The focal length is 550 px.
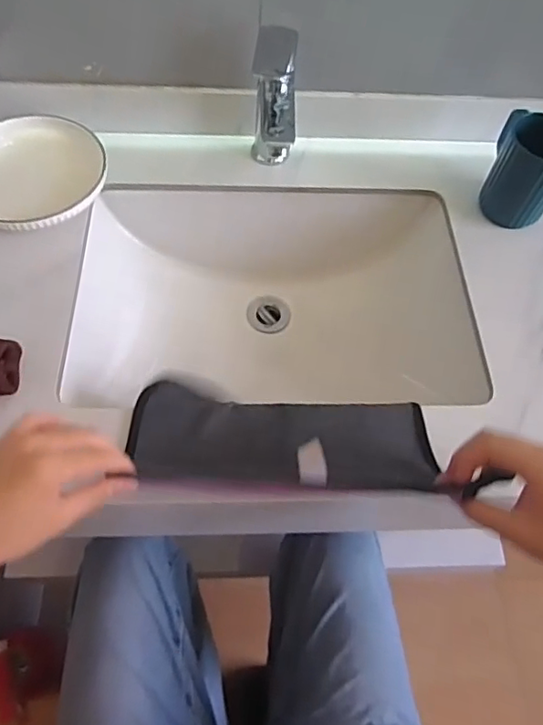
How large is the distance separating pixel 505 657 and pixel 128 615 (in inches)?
38.25

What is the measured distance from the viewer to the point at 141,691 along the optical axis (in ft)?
2.118

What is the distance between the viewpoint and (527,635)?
1231mm

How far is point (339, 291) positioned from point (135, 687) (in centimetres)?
54.9

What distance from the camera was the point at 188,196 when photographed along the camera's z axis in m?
0.718

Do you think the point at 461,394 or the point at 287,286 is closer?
the point at 461,394

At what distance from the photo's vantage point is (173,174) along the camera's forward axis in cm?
70.0

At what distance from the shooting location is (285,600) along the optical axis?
745 mm

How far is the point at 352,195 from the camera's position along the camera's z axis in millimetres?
739

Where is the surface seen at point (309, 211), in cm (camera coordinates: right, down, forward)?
(5.3, -21.1, 75.5)

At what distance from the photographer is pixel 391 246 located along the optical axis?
0.749 meters

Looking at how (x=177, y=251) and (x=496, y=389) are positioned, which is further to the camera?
(x=177, y=251)

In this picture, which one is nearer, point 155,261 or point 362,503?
point 155,261

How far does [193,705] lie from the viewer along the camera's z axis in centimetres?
67.3

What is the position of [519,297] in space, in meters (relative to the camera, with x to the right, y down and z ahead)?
(0.281, -0.074, 0.617)

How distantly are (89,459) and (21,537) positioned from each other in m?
0.068

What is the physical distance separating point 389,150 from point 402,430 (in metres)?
0.387

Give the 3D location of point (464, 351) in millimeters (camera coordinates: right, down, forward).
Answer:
(213, -12, 604)

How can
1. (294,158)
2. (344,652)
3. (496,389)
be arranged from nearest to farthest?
(496,389) < (344,652) < (294,158)

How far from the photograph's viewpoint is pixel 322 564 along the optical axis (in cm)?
72.5

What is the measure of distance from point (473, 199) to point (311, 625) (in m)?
0.566

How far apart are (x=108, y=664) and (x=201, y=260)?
512 mm

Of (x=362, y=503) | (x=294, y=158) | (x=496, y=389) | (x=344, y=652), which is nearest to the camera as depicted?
(x=496, y=389)
